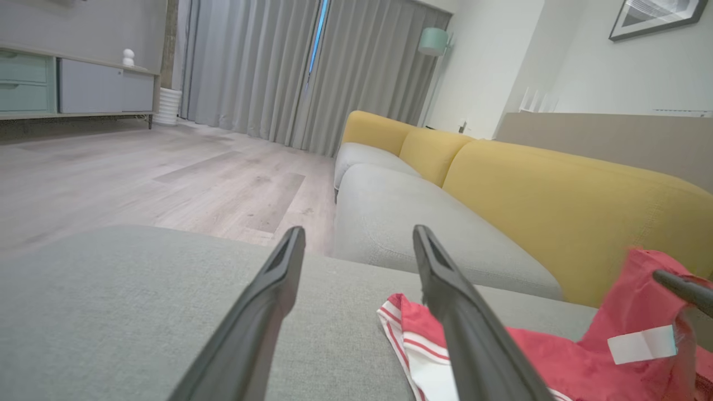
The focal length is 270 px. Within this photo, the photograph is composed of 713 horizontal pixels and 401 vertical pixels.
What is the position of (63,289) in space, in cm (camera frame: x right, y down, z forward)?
(-27.5, 8.3, 23.8)

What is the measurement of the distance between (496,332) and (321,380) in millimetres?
201

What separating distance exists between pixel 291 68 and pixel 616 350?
148.64 inches

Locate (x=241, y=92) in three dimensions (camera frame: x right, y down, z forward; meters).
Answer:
(-1.433, -1.349, 3.439)

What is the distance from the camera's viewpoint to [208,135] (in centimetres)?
289.0

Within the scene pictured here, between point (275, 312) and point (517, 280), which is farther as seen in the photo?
point (517, 280)

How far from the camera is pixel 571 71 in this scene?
5.516ft

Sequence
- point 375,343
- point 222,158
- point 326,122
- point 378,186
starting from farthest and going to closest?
1. point 326,122
2. point 222,158
3. point 378,186
4. point 375,343

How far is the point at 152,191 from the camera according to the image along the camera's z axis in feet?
4.313

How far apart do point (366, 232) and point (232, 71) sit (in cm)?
350.5

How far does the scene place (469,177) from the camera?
142.7cm

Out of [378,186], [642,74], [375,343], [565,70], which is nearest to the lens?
[375,343]

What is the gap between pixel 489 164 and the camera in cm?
129.6

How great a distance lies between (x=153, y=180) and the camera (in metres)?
1.431

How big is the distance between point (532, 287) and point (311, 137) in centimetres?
333.9

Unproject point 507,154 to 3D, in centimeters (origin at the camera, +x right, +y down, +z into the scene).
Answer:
(66.9, -20.5, 121.4)

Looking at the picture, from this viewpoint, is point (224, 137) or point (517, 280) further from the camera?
point (224, 137)

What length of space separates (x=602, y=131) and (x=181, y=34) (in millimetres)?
4019

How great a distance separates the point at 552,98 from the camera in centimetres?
177.8

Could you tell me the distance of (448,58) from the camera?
3.127 metres

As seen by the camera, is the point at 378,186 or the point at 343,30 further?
the point at 343,30

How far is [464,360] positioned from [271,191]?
181.9 centimetres

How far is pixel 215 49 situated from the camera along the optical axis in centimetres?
328.5
